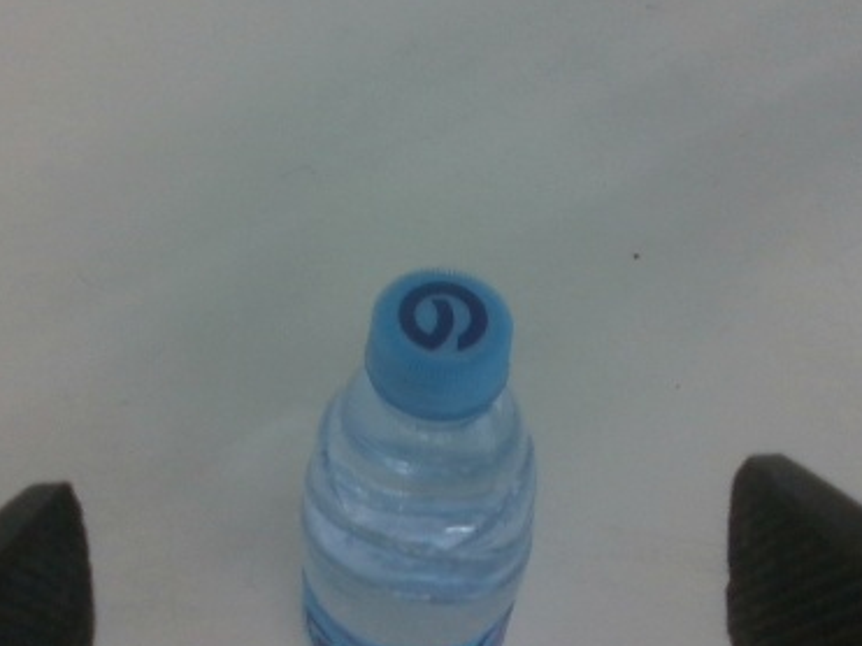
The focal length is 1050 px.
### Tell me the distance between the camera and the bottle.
25.1 centimeters

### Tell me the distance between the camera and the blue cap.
22.8 centimeters

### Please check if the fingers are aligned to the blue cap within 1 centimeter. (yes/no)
no

